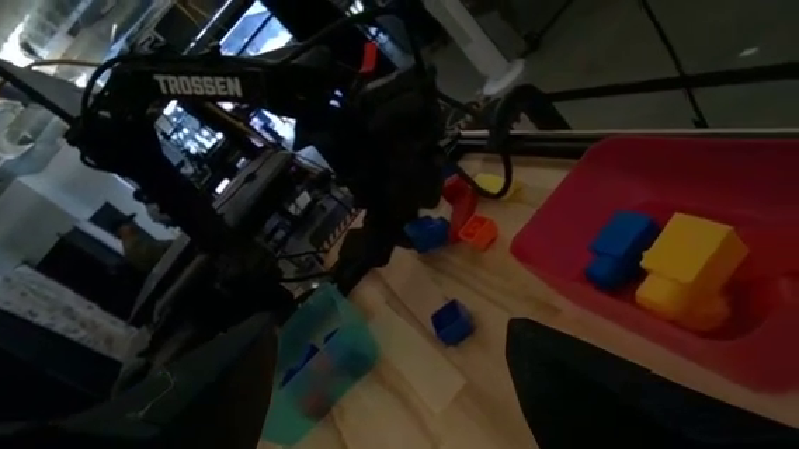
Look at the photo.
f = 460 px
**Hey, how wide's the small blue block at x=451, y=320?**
roughly 1.4 in

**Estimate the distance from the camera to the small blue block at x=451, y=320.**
roughly 17.2 in

